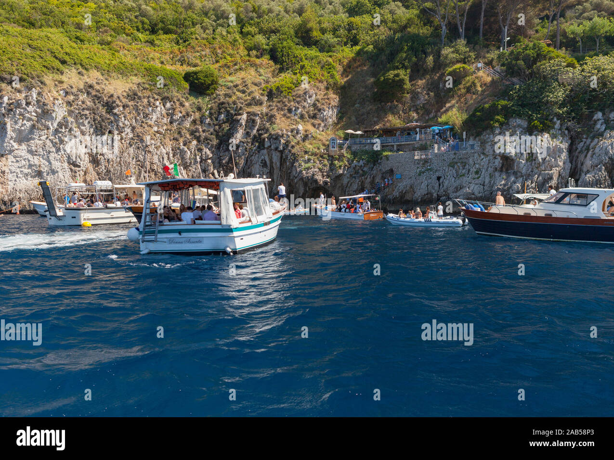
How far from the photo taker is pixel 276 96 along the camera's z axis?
5679 cm

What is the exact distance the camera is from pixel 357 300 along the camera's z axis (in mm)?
13188

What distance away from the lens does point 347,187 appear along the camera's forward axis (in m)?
48.8

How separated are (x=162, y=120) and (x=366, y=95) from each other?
102 ft

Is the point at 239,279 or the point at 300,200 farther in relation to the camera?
the point at 300,200

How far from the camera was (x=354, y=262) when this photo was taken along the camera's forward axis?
63.2 feet

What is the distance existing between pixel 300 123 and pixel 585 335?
4838cm

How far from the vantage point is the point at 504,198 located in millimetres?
40034

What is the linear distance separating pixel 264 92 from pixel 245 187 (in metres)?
40.5

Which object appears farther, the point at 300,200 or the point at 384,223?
the point at 300,200

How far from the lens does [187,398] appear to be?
7408mm

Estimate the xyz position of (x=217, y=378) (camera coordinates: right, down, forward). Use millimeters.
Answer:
(-1912, 3196, 8070)

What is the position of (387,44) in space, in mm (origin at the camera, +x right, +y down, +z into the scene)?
(13184, -30454, 61840)

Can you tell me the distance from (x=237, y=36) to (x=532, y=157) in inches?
2114

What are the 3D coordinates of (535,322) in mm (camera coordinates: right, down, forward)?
(6674, 2704, 11023)

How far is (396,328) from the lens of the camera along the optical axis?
35.2ft

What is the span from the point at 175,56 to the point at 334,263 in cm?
5824

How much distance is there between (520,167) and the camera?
39697mm

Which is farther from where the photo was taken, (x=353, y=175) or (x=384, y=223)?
(x=353, y=175)

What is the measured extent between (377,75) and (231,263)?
2057 inches

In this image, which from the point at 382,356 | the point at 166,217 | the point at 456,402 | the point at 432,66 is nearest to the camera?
the point at 456,402

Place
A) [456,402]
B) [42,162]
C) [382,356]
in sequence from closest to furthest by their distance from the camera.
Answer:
[456,402] → [382,356] → [42,162]

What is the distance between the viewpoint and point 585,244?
78.2 feet
